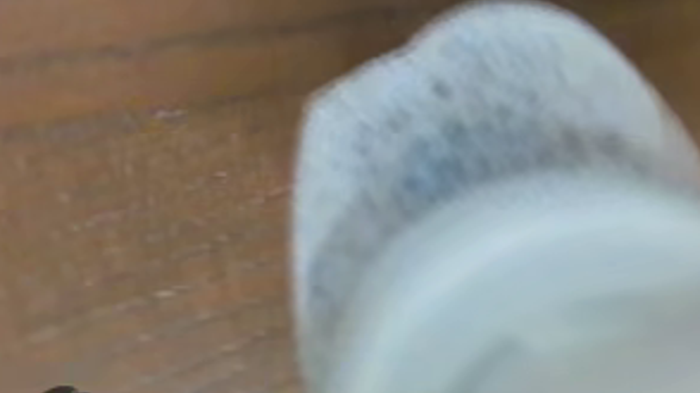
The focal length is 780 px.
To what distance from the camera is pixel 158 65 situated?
0.18m

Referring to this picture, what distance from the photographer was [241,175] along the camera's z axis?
178 millimetres

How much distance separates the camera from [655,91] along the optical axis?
0.17 meters

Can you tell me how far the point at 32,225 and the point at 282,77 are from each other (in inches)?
2.61

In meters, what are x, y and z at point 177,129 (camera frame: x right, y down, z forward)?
(-0.039, -0.015, 0.179)

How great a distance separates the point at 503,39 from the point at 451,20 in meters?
0.01

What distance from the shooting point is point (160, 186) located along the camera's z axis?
0.590 feet

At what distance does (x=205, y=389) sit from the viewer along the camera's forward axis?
0.586 feet

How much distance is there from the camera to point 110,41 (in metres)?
0.18

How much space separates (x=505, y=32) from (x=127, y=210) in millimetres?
95

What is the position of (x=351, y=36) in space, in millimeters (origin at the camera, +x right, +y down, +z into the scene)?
(1, -36, 176)

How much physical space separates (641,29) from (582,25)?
0.01m

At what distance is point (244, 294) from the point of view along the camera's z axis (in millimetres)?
178

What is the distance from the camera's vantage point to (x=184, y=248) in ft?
0.59

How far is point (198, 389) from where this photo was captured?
0.587ft

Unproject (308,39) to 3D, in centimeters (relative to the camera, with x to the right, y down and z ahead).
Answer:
(-0.9, -3.6, 17.7)

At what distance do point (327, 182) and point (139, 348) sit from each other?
0.06 m

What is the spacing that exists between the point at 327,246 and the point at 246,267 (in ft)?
0.07
